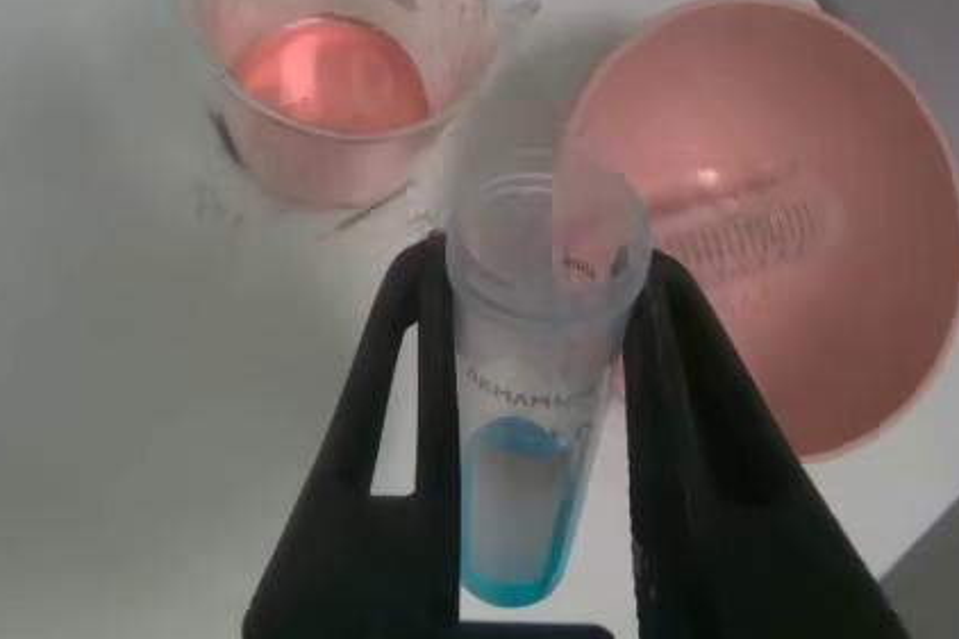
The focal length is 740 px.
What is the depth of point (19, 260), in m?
0.245
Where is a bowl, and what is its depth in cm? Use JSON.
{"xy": [810, 223], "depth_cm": 28.6}
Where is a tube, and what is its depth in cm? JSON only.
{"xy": [526, 428], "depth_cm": 12.3}
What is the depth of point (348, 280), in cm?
27.1
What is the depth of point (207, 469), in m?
0.255
